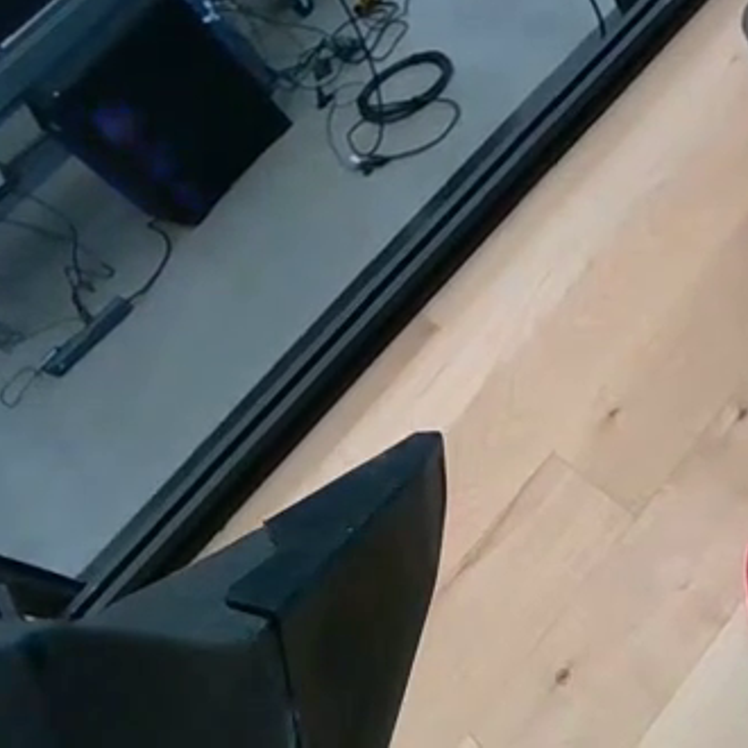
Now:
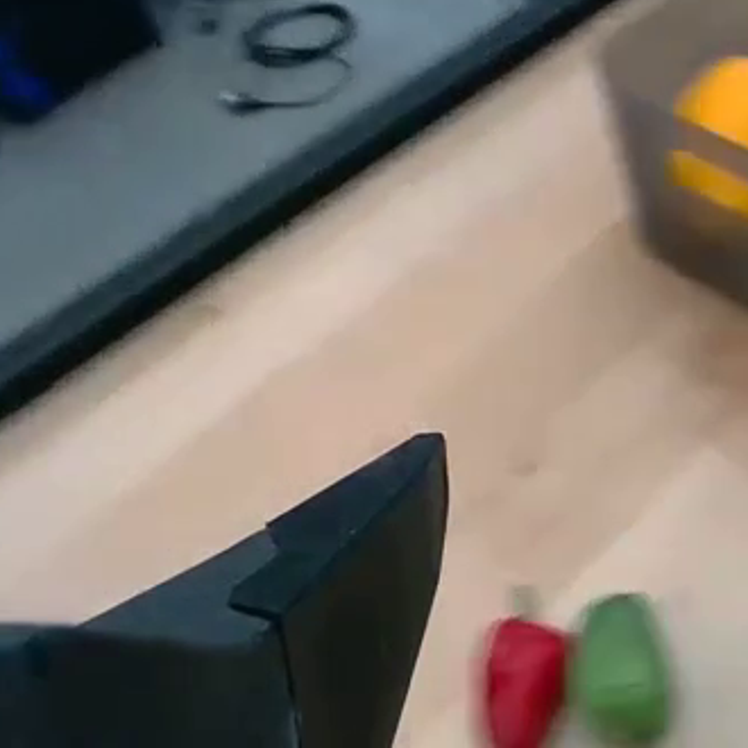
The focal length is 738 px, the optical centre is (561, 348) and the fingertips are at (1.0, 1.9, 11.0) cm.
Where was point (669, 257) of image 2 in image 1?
out of view
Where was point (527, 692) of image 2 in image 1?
out of view
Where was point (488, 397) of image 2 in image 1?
[692, 357]
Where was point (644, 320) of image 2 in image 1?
out of view
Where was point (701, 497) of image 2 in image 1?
out of view
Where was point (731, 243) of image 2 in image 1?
out of view
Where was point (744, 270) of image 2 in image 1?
out of view
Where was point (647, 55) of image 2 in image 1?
out of view
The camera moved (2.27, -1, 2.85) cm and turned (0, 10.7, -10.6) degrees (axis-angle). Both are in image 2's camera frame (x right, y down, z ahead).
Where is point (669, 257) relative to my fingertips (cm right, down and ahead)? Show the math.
Same point in image 1: out of view, so can't triangulate
Depth by eye ≈ 28.9 cm
Right of the camera = (x − centre x) × depth / focal length = (669 − 561) × 28.9 / 738 = 4.2 cm
Down from the camera = (y − centre y) × depth / focal length = (257 − 348) × 28.9 / 738 = -3.6 cm
Offset = (right, down, depth) − fingertips = (4.2, -3.6, 28.9) − (1.0, 1.9, 11.0) = (3.2, -5.5, 17.9) cm
Is that point where the fingertips would close? no
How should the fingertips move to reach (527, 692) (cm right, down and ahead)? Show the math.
Same point in image 1: out of view, so can't triangulate
Depth by eye ≈ 19.0 cm
Right of the camera = (x − centre x) × depth / focal length = (527 − 561) × 19.0 / 738 = -0.9 cm
Down from the camera = (y − centre y) × depth / focal length = (692 − 348) × 19.0 / 738 = 8.9 cm
Offset = (right, down, depth) − fingertips = (-0.9, 8.9, 19.0) − (1.0, 1.9, 11.0) = (-1.9, 7.0, 8.0) cm
Is that point where the fingertips would close? no
